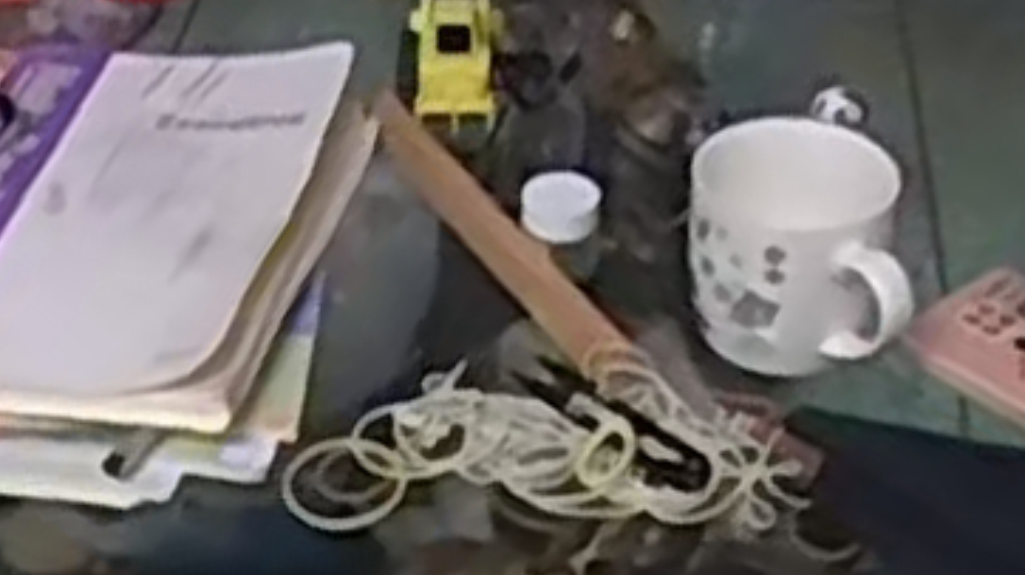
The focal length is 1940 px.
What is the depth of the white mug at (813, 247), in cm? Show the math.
Edges: (796, 115), (796, 380)
Physical size ~ 11.0 cm
Apparent size = 380 - 115 = 265 px
Distance = focal length * physical size / apparent size = 1940 * 11.0 / 265 = 80.5 cm
